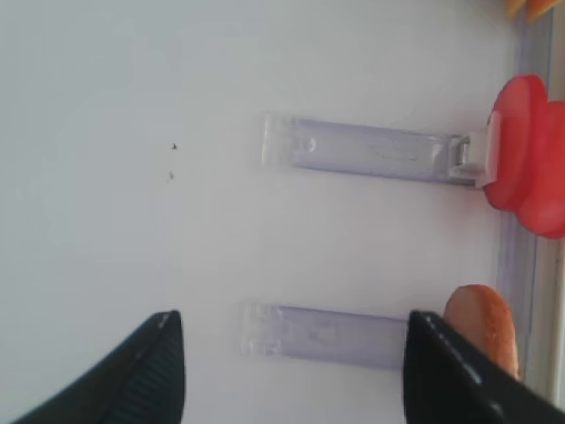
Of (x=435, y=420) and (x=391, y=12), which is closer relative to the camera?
(x=435, y=420)

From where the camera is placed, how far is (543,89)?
0.965 feet

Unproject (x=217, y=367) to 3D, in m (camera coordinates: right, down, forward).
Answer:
(-0.043, 0.103, 0.363)

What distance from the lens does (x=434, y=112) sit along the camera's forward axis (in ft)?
1.226

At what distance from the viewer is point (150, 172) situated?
1.228 feet

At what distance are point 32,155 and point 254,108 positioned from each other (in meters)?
0.155

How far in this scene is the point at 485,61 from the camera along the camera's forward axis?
0.376m

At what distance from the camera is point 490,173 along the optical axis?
32.2 cm

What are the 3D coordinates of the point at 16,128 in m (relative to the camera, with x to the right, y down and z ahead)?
(-0.182, -0.057, 0.378)

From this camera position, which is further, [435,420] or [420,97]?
[420,97]

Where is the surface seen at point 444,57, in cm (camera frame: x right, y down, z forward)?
(11.3, -10.8, 37.7)

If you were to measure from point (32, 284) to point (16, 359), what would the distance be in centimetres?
5.0

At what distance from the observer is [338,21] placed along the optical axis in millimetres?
381

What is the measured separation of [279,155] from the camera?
373mm

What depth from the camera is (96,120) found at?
0.378 meters

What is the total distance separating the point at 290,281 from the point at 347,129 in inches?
4.39

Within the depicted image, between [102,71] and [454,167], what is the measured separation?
0.817 ft

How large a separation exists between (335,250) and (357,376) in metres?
0.084

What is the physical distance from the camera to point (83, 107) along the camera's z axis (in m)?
0.379

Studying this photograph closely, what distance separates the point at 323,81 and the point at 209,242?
13.6 cm

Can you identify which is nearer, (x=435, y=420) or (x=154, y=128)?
(x=435, y=420)
